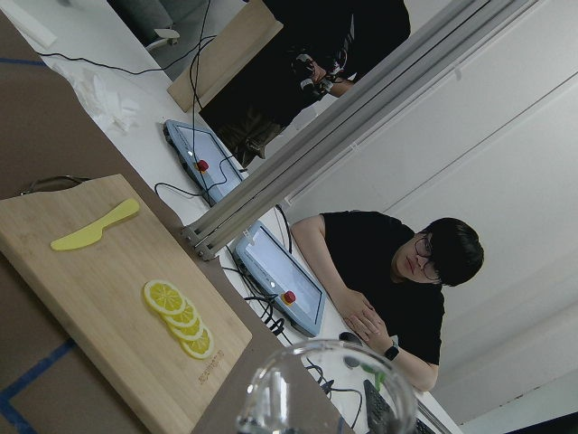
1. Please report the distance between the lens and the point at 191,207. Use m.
0.983 m
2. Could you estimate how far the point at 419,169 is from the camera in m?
2.453 m
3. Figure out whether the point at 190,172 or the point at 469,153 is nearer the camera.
The point at 190,172
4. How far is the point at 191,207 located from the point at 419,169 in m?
1.791 m
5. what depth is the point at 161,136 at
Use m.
1.084 m
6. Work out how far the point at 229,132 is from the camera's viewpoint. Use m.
1.645 m
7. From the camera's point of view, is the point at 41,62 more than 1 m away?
No
